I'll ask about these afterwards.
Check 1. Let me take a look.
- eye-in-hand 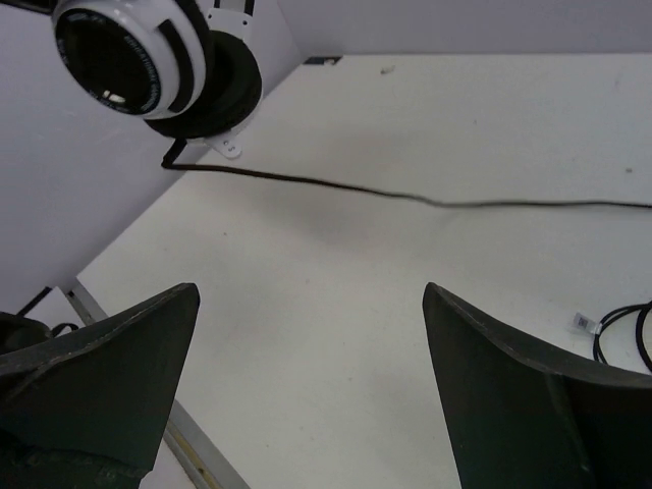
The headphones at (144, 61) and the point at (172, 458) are 38.5 centimetres apart.
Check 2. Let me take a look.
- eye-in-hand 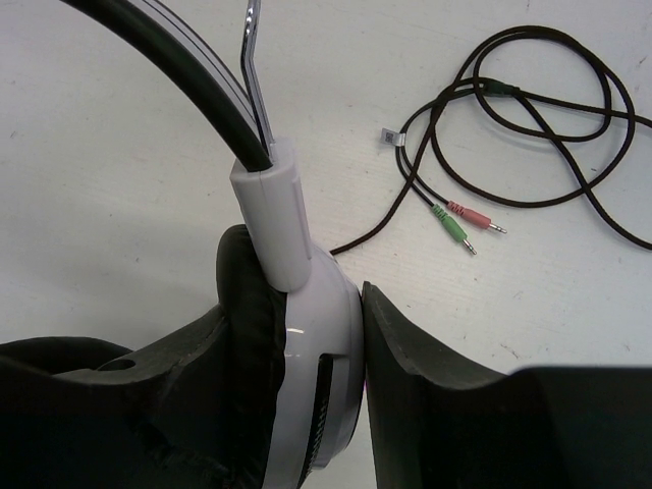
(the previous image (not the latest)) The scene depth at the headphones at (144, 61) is 23.7 centimetres.
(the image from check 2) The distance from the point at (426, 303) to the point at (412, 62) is 19.9 centimetres.
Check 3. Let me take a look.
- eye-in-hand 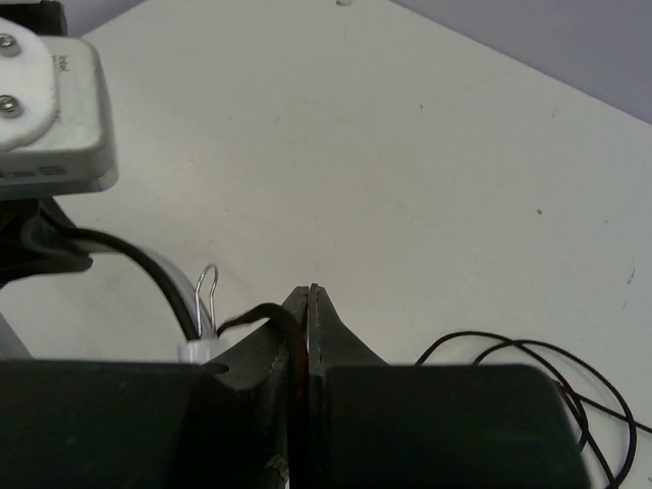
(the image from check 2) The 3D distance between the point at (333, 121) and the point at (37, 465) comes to 30.8 centimetres.
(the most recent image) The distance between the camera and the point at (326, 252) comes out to 44.0 centimetres.
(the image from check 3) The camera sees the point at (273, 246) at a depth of 44.5 centimetres.
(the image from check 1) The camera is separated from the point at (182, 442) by 42.9 centimetres.
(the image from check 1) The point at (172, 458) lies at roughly 42.0 centimetres from the camera.
